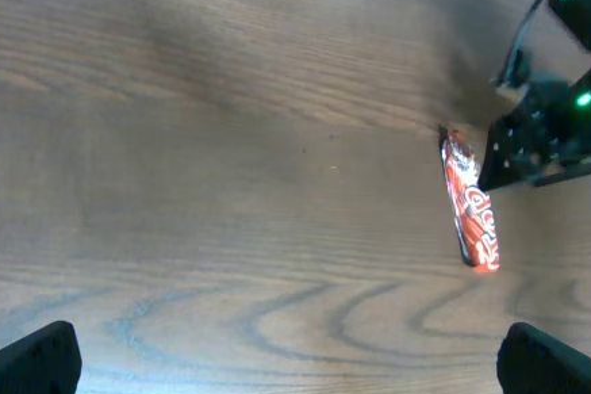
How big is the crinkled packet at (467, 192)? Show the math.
Actual size: about 17.8 cm
Edge pixels: (454, 130), (486, 273)
Apparent size = sqrt((486 - 454)^2 + (273 - 130)^2) = 147 px
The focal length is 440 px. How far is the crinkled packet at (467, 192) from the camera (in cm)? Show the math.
Depth = focal length * actual size / apparent size = 440 * 17.8 / 147 = 53.3 cm
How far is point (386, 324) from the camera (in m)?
0.473
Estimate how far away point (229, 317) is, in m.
0.422
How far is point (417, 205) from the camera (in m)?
0.520
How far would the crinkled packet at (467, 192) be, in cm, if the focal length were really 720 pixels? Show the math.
Depth = focal length * actual size / apparent size = 720 * 17.8 / 147 = 87.2 cm
